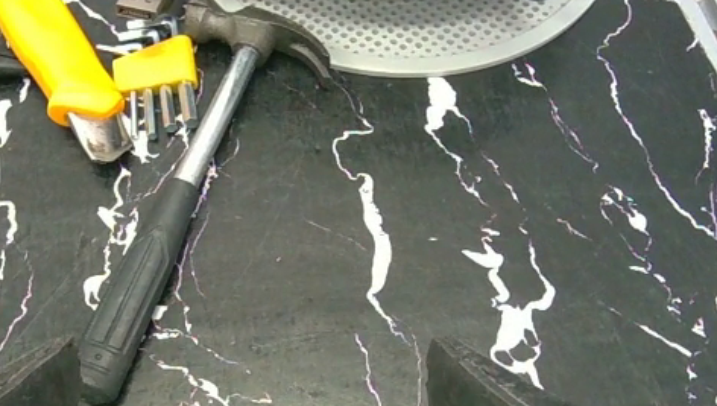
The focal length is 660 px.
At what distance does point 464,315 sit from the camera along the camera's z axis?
0.227 metres

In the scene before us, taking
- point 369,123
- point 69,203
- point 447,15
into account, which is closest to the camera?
point 69,203

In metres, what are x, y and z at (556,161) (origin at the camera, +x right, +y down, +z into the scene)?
(0.073, -0.015, 0.263)

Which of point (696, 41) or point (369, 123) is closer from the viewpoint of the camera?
point (369, 123)

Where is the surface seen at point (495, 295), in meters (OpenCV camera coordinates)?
(0.046, 0.032, 0.231)

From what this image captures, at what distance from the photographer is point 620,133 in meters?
0.272

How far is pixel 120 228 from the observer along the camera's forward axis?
231 mm

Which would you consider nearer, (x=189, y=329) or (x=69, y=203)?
(x=189, y=329)

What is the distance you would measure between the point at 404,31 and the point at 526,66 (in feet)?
0.167

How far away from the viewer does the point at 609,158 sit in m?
0.265

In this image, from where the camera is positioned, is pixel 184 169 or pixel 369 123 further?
pixel 369 123

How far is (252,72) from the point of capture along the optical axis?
27.2cm

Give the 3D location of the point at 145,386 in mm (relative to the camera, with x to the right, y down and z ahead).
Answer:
(-69, 59, 202)

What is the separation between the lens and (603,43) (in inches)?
11.62

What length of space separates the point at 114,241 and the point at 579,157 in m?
0.176

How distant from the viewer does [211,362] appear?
0.685ft

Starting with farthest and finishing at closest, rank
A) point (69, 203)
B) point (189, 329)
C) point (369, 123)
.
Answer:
1. point (369, 123)
2. point (69, 203)
3. point (189, 329)

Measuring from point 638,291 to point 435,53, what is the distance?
0.119 m

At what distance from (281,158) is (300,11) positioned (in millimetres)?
70

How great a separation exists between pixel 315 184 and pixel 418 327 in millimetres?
66

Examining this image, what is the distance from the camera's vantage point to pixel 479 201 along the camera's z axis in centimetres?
25.1

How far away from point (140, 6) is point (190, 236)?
0.292ft

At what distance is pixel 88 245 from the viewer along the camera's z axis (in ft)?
0.743
